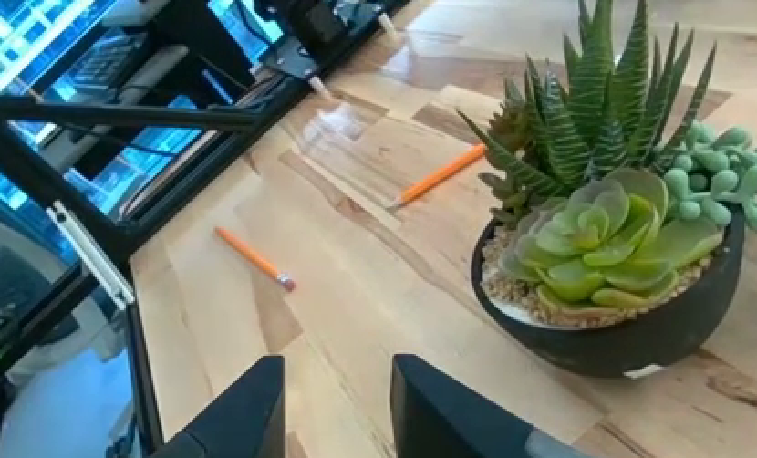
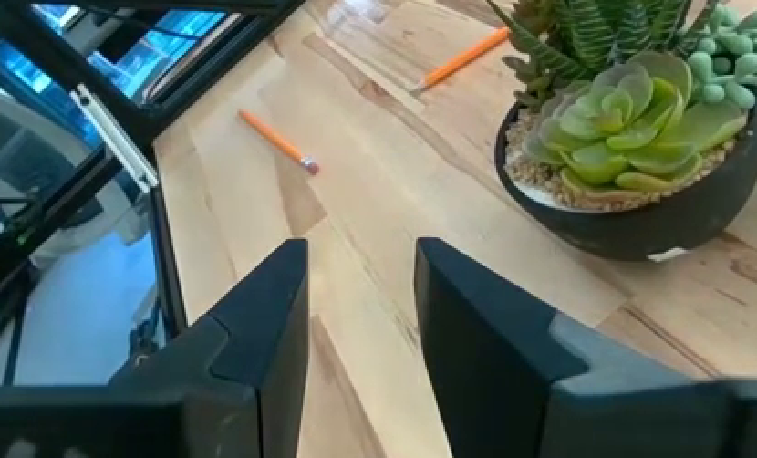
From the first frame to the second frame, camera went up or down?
down
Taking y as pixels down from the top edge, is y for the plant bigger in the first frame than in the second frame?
yes
